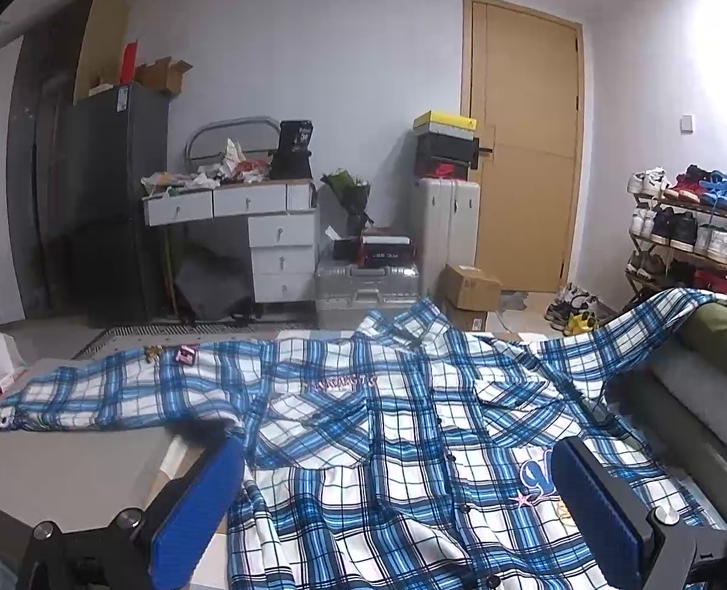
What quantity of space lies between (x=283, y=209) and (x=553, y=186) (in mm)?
1759

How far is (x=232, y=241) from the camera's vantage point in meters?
2.006

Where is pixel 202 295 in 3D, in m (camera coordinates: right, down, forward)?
(-0.898, -0.013, 1.884)

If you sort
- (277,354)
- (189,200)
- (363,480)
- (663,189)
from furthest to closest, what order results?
(189,200) → (663,189) → (277,354) → (363,480)

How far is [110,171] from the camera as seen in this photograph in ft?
5.091

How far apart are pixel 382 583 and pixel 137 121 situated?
7.255 feet

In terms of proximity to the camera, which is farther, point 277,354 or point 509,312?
point 509,312

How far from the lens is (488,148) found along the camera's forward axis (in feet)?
6.895

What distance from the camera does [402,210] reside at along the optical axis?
220.3 cm

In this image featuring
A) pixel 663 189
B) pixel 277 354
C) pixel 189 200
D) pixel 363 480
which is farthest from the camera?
pixel 189 200

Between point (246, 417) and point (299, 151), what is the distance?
1.588 meters

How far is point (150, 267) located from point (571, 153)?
2771 millimetres

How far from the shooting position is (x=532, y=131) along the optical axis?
205.8 centimetres

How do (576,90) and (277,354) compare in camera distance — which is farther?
(576,90)

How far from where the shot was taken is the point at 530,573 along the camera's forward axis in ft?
0.604

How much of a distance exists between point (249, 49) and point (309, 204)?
1.192 meters

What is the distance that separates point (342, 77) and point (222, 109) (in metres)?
0.755

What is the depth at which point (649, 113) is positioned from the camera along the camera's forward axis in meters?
1.409

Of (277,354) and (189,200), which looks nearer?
(277,354)

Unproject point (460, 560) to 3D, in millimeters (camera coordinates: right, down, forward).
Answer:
(66, 188, 201)

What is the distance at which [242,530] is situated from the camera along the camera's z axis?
0.240 m

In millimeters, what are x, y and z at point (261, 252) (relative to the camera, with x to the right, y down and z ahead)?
(-522, -221, 1809)

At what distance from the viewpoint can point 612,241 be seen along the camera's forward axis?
189.0 cm
